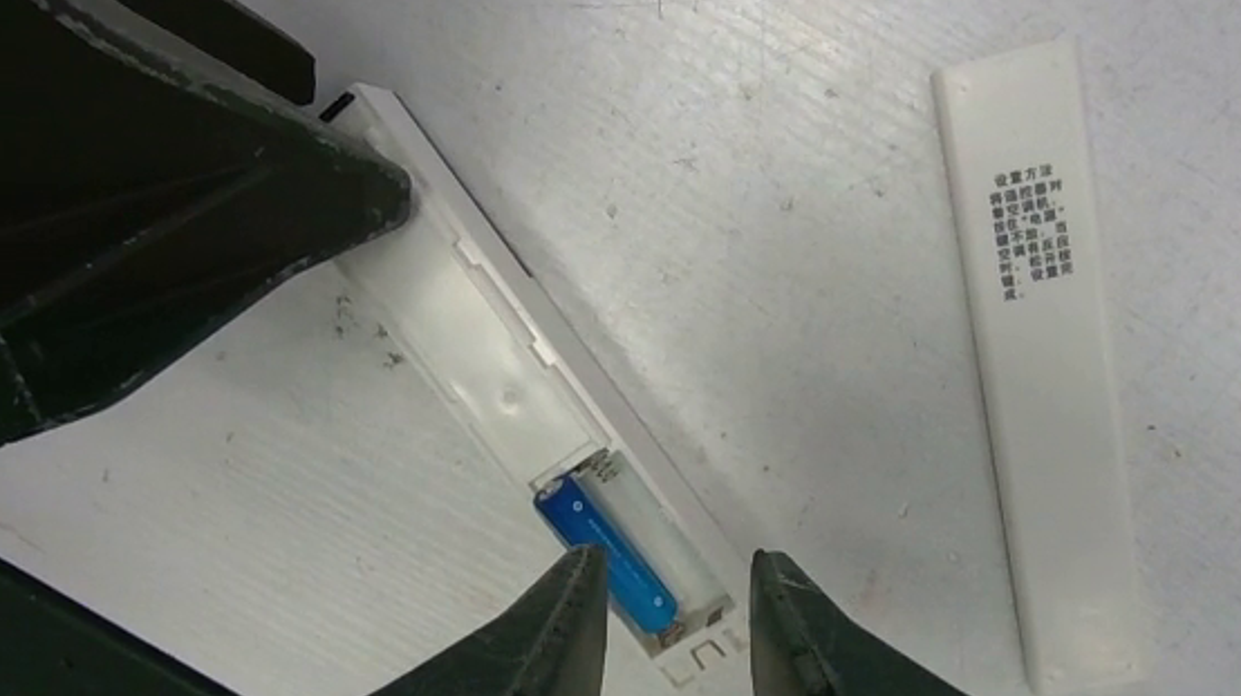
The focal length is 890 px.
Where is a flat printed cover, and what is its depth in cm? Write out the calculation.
Position in the image: (1044, 350)
Edges: (1002, 55), (1101, 685)
Apparent span = √((1101 - 1002)² + (685 - 55)²) = 638 px
Physical span ≈ 14.8 cm
Depth = focal length · physical span / apparent span = 890 · 14.8 / 638 = 20.6 cm
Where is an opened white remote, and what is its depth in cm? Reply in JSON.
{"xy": [484, 350], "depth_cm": 20.0}
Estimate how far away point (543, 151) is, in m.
0.199
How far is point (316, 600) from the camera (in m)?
0.240
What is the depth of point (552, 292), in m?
0.208
